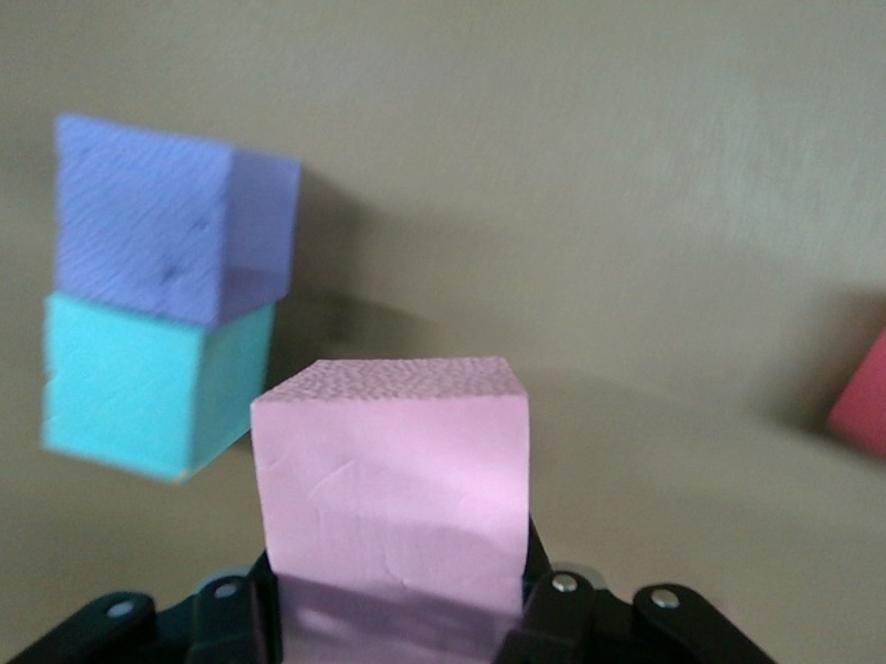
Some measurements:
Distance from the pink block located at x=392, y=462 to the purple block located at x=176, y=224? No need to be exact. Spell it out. Eleven centimetres
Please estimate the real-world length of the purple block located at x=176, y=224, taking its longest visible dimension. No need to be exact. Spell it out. Eight centimetres
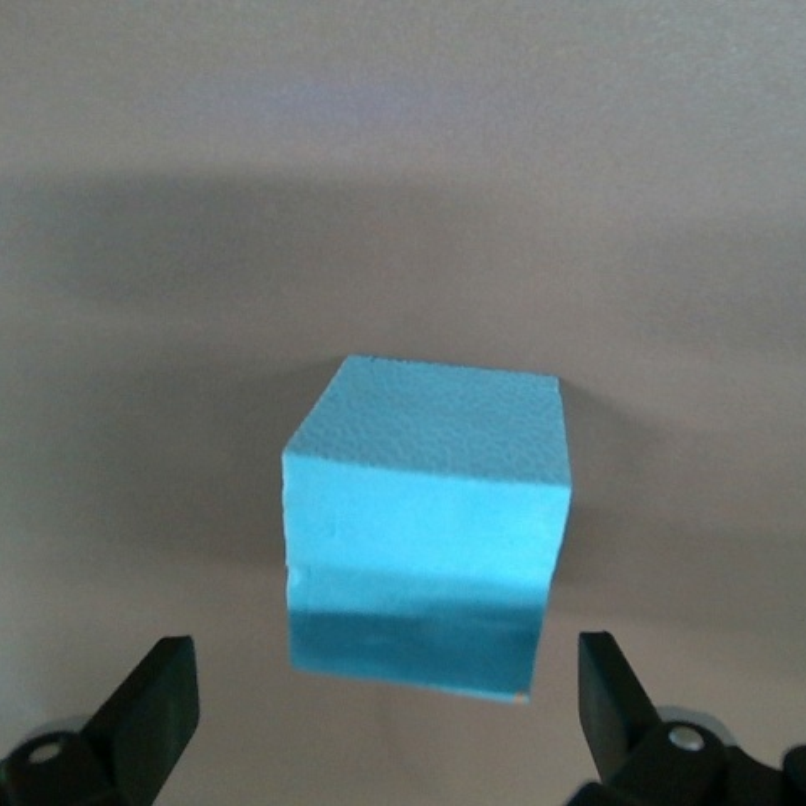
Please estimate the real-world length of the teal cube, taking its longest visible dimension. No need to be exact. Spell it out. Eight centimetres
